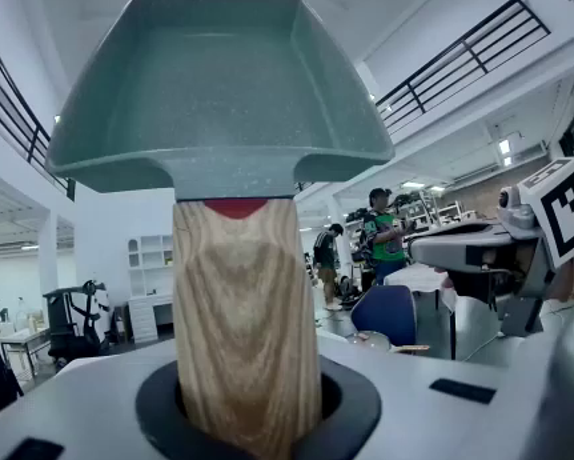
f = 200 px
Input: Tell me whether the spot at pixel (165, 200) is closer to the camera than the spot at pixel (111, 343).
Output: no
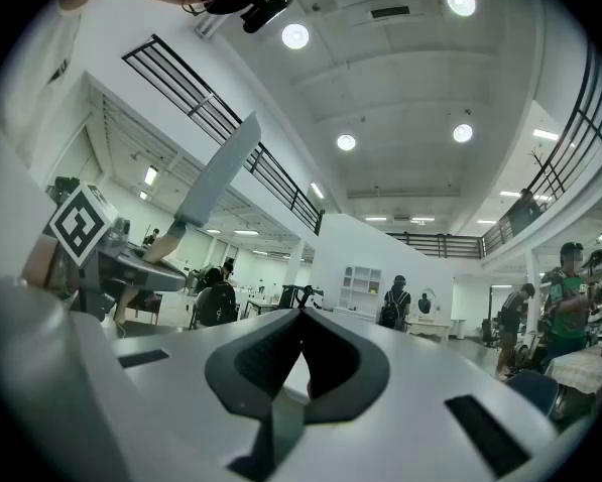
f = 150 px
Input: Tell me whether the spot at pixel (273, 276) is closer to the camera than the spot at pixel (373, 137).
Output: no
